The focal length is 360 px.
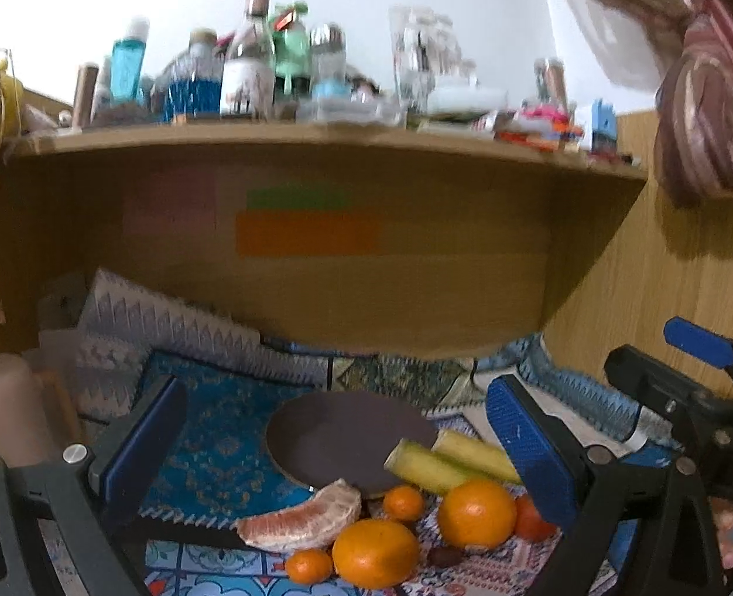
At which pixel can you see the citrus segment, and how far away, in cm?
[302, 518], 25.2 cm

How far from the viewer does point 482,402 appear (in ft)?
1.661

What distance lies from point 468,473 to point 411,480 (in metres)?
0.053

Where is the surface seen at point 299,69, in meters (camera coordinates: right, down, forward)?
(-0.074, -0.265, 0.354)

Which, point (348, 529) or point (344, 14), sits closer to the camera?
point (348, 529)

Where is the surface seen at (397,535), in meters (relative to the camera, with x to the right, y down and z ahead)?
(0.026, 0.173, 0.220)

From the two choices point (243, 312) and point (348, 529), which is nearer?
point (348, 529)

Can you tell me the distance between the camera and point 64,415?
0.269 meters

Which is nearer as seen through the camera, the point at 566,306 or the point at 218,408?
the point at 218,408

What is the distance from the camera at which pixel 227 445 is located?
1.186 ft

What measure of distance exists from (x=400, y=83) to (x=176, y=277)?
1.336ft

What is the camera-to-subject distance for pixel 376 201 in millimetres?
502

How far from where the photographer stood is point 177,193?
0.435m

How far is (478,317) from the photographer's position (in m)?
0.588

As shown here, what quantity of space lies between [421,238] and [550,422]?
464 millimetres

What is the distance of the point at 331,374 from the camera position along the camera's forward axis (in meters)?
0.520

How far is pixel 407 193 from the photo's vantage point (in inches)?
19.99

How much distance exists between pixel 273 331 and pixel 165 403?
44.3 centimetres
